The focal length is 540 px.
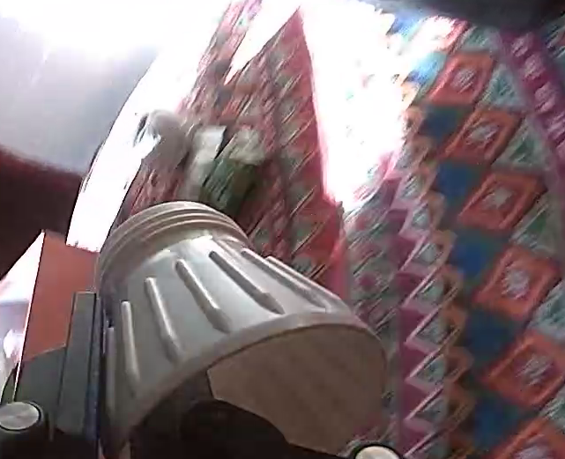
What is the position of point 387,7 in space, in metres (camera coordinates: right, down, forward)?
(0.069, -0.127, 0.302)

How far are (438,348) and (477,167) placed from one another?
0.087 meters

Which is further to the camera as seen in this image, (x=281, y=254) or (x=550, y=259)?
(x=281, y=254)

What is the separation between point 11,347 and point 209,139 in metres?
0.316

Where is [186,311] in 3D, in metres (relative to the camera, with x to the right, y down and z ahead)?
(-0.017, 0.015, 0.098)

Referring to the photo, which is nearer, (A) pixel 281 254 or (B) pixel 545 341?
(B) pixel 545 341

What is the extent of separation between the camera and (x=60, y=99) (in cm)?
89.5

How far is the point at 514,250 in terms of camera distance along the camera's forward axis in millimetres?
231

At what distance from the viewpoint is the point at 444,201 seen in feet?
0.889

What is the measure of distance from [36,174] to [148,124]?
71.8 centimetres

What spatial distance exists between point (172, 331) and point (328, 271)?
239 mm

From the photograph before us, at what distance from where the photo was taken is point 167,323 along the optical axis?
97mm

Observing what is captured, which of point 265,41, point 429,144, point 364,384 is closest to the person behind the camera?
point 364,384

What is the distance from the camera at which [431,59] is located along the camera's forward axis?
0.298 m

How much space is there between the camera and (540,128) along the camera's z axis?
0.761 feet

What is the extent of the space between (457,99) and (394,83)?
5.3 centimetres

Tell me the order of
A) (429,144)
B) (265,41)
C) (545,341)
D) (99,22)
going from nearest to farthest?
(545,341) → (429,144) → (265,41) → (99,22)

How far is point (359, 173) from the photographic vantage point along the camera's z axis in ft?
1.080

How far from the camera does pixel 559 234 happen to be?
214 millimetres

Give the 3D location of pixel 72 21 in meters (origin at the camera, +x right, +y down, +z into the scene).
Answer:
(-0.307, -0.317, 0.734)

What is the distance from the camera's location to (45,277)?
42.2cm

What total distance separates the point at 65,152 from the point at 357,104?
2.828ft

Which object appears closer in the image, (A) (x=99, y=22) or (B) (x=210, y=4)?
(B) (x=210, y=4)
